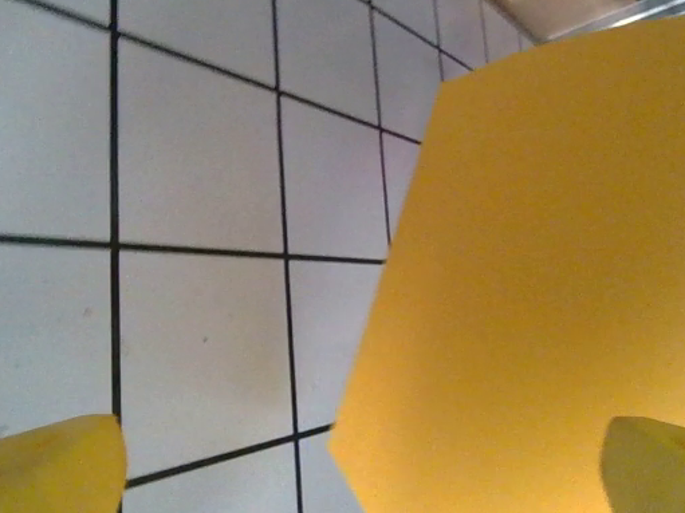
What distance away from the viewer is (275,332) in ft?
0.957

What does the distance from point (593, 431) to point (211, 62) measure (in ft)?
0.813

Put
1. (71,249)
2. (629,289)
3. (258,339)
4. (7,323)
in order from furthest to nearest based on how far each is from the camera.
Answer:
(258,339), (71,249), (7,323), (629,289)

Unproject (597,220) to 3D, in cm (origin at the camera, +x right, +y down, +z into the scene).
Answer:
(8.0, -1.1, 16.4)

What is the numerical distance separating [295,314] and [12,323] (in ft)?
0.470

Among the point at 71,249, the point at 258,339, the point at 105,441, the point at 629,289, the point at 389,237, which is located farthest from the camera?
the point at 389,237

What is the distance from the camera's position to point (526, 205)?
18.1cm

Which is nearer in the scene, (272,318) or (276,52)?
(272,318)

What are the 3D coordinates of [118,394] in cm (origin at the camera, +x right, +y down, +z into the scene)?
(-9.4, 5.8, 22.4)

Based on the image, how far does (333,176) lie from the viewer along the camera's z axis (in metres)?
0.345

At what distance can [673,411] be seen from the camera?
5.68 inches

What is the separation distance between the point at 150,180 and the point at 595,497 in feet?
0.710

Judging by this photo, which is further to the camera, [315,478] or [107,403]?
[315,478]

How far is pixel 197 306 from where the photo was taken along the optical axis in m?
0.258

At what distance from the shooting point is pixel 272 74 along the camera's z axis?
31.6cm

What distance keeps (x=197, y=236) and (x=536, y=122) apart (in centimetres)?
16.5

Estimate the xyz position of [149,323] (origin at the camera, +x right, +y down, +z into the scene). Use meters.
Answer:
(-0.086, 0.030, 0.238)

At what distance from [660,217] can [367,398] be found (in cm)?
12.8

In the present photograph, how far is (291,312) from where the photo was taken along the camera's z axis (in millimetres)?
302

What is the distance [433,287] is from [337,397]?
0.471 feet

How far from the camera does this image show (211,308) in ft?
0.863

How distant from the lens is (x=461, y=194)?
0.200m

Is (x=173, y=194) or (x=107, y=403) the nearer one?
(x=107, y=403)
